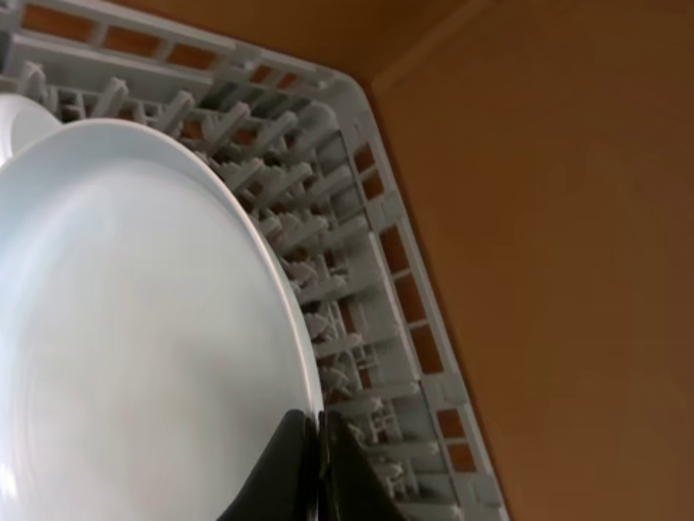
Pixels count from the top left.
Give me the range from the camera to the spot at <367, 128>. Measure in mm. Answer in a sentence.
The spot at <367, 128> lies at roughly 498 millimetres from the camera.
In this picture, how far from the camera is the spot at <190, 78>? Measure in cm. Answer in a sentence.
The depth of the spot at <190, 78> is 40.4 centimetres.
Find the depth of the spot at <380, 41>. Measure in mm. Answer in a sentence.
In this image, the depth of the spot at <380, 41> is roughly 652 millimetres.
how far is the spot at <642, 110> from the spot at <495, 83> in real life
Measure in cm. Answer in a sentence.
Measured in 3D, the distance from the spot at <495, 83> to the spot at <642, 110> is 16.6 centimetres.
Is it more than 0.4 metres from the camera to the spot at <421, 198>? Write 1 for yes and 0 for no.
1
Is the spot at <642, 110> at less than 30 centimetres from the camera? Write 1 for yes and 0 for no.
0
